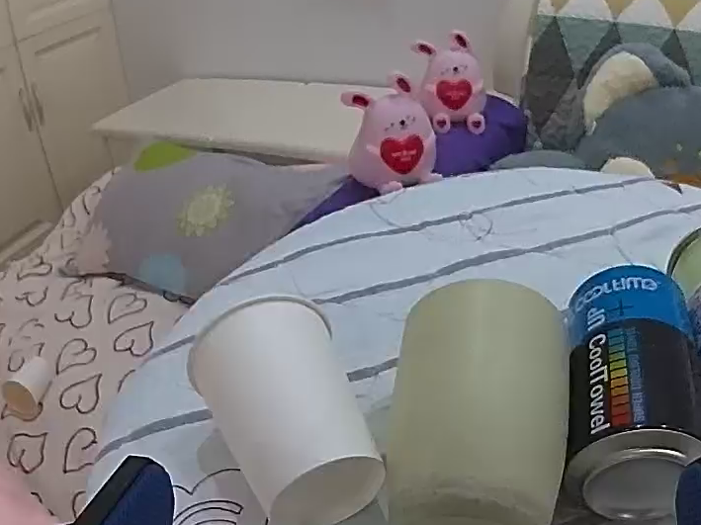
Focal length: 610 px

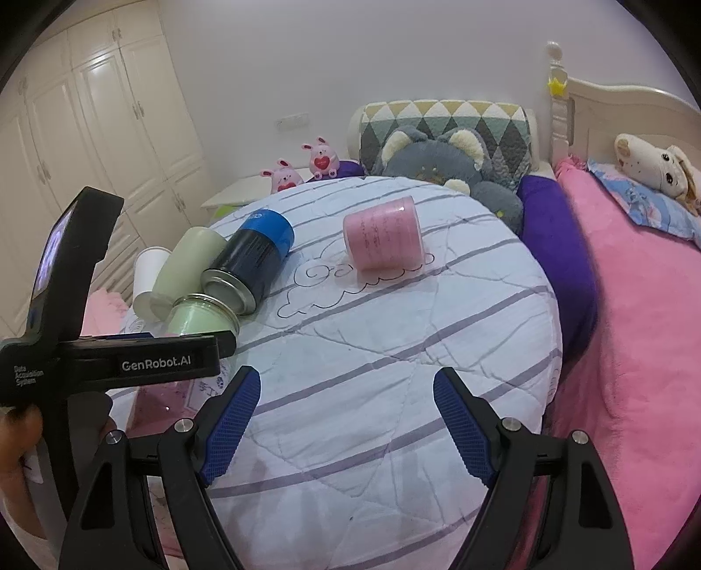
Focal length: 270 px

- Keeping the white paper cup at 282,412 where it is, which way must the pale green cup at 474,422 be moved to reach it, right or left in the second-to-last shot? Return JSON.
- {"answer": "left"}
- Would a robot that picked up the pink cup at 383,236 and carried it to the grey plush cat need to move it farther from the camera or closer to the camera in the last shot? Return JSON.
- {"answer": "farther"}
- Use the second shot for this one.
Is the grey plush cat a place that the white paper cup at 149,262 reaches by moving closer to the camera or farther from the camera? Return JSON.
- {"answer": "farther"}
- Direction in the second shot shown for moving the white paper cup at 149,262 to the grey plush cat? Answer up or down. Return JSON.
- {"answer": "up"}
